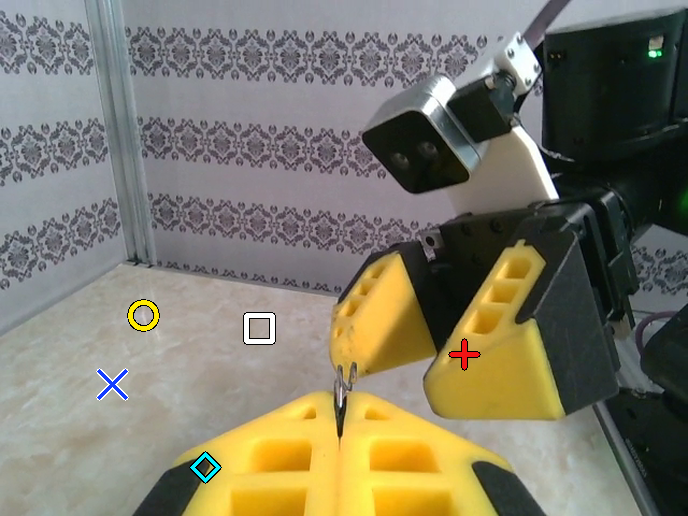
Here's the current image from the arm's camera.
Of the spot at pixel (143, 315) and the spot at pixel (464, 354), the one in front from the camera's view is the spot at pixel (464, 354).
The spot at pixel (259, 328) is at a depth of fifty-seven centimetres.
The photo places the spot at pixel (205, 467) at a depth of six centimetres.
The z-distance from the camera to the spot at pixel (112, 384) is forty-six centimetres.
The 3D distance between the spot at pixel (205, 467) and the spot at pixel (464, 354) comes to nine centimetres.
